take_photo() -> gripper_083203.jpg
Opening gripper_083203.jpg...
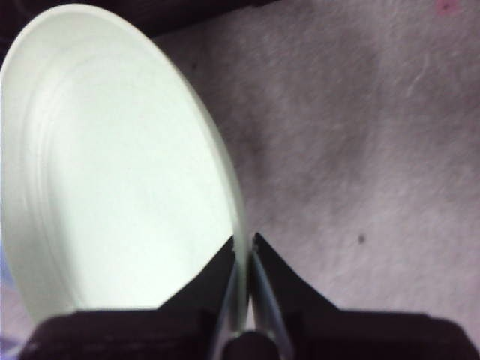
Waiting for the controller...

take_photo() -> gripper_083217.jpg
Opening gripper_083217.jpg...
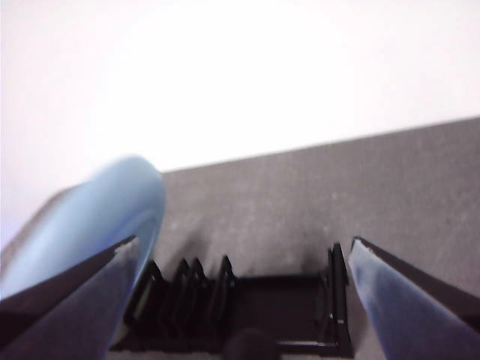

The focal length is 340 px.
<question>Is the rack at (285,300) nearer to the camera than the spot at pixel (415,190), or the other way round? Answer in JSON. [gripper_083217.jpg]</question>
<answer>{"answer": "rack at (285,300)"}</answer>
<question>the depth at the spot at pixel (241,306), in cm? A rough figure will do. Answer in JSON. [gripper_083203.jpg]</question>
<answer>{"answer_cm": 11}</answer>
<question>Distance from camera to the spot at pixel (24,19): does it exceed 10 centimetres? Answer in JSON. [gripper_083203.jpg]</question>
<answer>{"answer": true}</answer>
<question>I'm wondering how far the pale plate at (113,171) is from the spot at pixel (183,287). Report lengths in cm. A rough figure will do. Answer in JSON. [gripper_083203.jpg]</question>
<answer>{"answer_cm": 13}</answer>
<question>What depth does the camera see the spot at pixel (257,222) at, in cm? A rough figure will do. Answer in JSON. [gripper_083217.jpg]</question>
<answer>{"answer_cm": 67}</answer>
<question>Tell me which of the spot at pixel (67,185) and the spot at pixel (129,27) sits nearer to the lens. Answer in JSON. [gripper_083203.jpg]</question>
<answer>{"answer": "spot at pixel (129,27)"}</answer>
